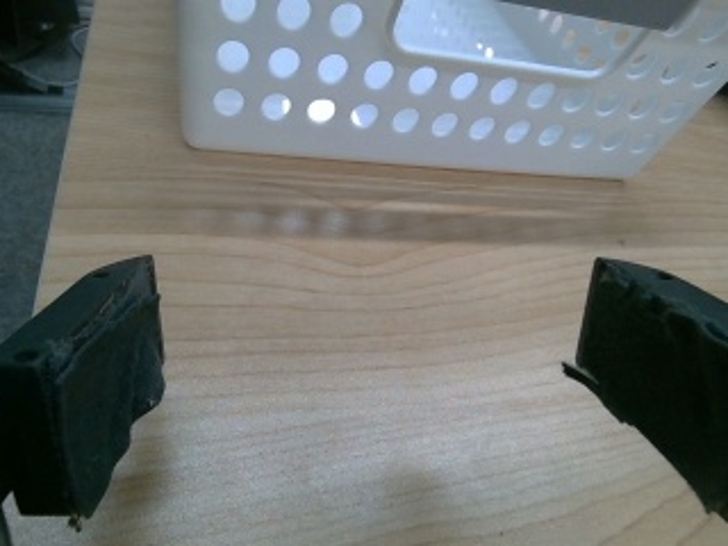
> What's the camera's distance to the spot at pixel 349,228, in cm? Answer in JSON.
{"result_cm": 15.8}
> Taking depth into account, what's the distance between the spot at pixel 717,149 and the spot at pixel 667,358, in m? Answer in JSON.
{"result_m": 0.256}
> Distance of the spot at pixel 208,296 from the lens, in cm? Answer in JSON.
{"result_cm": 12.7}
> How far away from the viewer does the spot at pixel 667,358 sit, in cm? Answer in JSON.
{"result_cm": 8.0}
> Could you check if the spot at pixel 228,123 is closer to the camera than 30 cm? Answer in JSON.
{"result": true}
